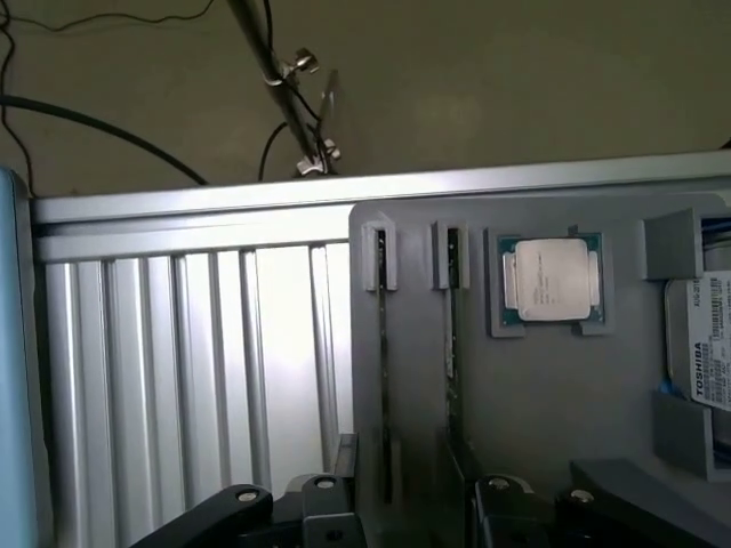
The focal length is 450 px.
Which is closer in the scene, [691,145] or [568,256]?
[568,256]

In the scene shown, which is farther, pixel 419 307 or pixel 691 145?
pixel 691 145

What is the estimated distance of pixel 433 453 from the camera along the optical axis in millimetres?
238

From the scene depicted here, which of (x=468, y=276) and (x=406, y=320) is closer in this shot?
(x=468, y=276)

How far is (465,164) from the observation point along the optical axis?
43.71 inches

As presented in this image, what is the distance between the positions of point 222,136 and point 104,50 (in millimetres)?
389

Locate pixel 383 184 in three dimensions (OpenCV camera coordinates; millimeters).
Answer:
(10, -54, 254)

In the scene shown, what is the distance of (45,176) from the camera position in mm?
1120

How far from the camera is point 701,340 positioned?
0.687 ft

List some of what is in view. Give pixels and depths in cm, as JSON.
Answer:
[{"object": "grey holder", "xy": [527, 400], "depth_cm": 24.1}, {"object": "hard drive", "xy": [703, 344], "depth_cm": 20.9}, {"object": "processor chip", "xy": [551, 280], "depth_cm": 23.0}]

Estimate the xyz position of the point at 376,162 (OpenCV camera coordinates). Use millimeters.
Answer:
(29, -288, 1110)

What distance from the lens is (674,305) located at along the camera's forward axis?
0.228 meters

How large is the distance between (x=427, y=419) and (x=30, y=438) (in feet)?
0.664

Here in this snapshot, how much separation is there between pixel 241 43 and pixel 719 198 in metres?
1.161

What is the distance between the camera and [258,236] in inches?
10.10

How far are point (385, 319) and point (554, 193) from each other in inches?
4.73

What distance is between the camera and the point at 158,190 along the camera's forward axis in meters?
0.258

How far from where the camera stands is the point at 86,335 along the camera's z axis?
25.5 centimetres
